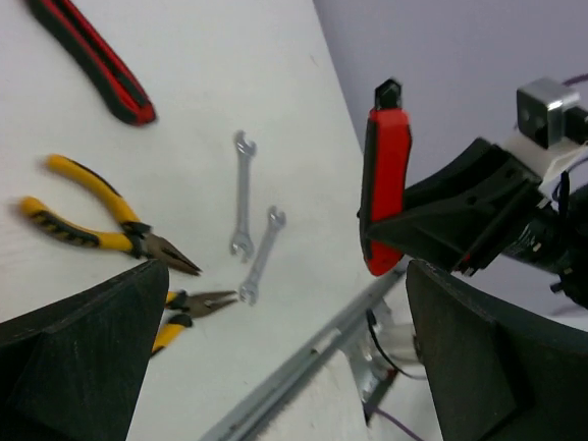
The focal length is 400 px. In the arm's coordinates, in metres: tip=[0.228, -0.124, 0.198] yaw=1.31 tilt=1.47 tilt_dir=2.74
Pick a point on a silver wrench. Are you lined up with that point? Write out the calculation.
Silver wrench: at (276, 218)
Spot straight below the gripper: (31, 340)
Gap right in the image ≈ 0.240 m
Gap up in the image ≈ 0.203 m
Image right, in the arm's axes = (cos(yaw), sin(yaw)) = (cos(1.31), sin(1.31)) = (0.258, 0.966)
Image up, in the arm's axes = (-sin(yaw), cos(yaw)) = (-0.966, 0.258)
Move = gap right · image right + gap up · image up = 0.240 · (0.258, 0.966) + 0.203 · (-0.966, 0.258) = (-0.134, 0.284) m
Target = tip + move = (0.228, -0.124) + (-0.134, 0.284) = (0.094, 0.160) m
Length of the move = √((-0.134)² + 0.284²) = 0.314 m
Lined up (within 0.02 m)? 0.314 ≥ 0.02, so no
